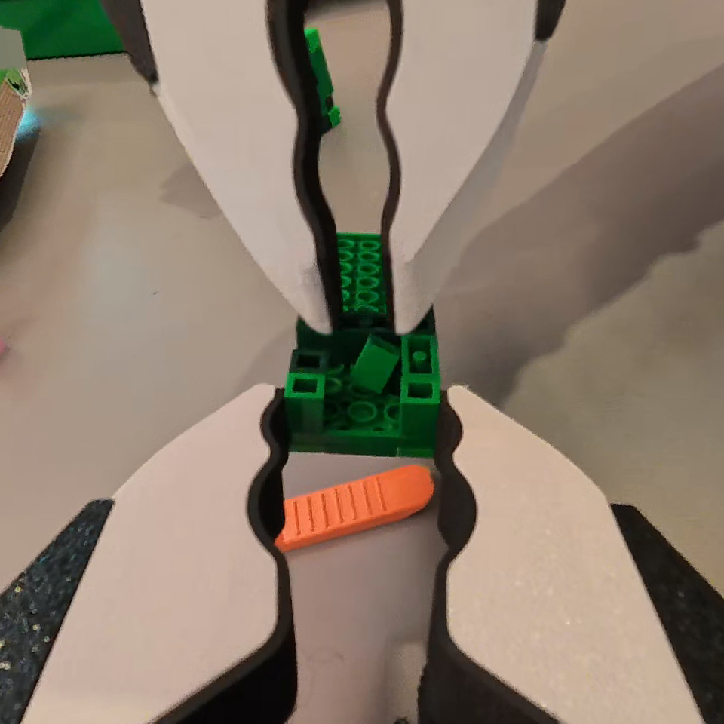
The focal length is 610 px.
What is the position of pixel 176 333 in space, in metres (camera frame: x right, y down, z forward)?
(-0.082, -0.010, 0.271)

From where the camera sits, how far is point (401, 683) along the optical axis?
14.7cm

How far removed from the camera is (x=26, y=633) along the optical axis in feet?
0.225

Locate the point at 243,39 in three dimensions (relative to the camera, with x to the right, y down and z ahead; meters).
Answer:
(-0.020, -0.052, 0.107)

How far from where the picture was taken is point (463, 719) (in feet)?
0.224

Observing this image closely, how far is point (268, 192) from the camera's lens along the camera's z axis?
0.116 m

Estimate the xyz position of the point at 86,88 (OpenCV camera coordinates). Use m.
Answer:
(-0.223, -0.214, 0.520)

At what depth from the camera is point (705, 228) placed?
238 mm

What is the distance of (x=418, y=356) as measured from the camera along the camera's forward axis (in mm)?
135

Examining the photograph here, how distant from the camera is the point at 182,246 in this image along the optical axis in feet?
1.051

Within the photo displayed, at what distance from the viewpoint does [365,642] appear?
6.16 inches

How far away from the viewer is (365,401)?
0.443ft
